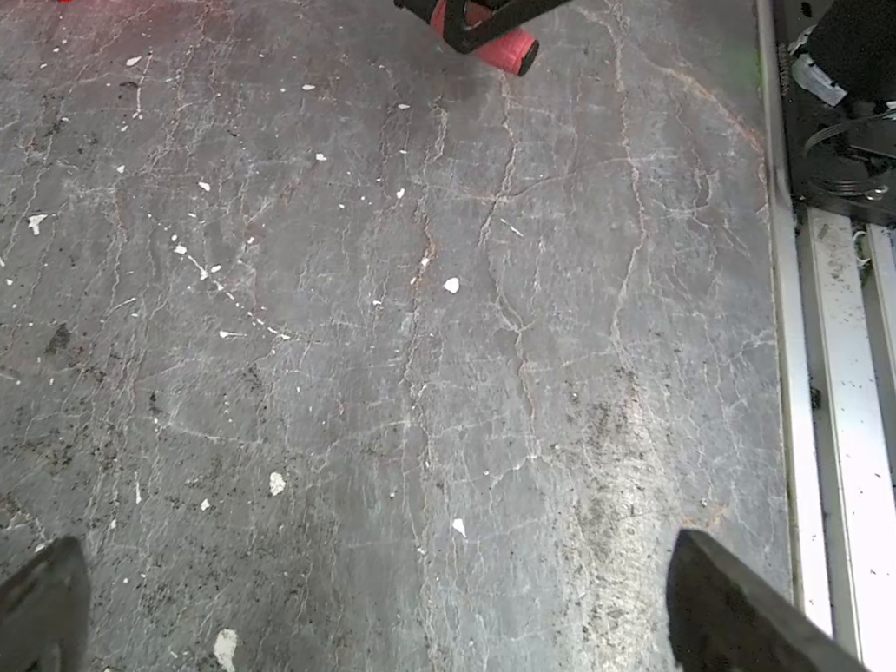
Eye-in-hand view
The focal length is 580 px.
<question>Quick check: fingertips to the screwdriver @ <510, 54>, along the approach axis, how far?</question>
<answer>23.7cm</answer>
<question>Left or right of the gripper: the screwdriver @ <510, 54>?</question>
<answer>right</answer>
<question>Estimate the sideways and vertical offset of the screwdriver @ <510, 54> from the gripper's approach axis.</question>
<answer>right 6.9cm / up 4.0cm</answer>
